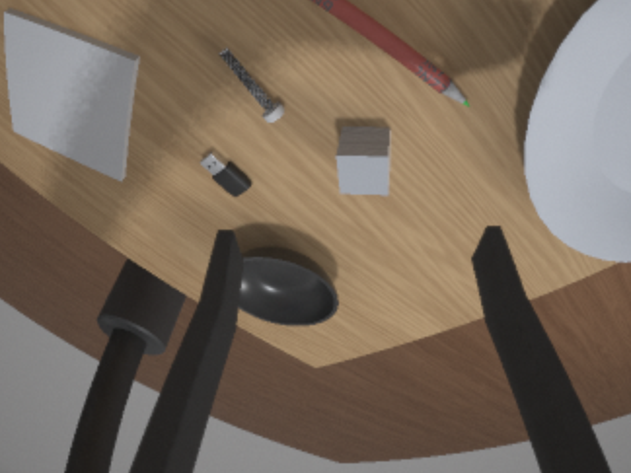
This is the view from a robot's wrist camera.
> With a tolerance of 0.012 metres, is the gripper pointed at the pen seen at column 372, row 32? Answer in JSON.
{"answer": false}
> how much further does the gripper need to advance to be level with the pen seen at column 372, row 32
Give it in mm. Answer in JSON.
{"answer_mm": 91}
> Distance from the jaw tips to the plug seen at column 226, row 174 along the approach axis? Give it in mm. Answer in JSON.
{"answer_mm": 96}
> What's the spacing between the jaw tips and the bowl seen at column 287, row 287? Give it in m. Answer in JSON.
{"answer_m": 0.205}
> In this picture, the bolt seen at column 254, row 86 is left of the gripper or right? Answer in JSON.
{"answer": "left"}
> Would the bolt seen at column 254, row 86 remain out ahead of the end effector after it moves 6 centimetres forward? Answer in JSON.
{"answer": true}
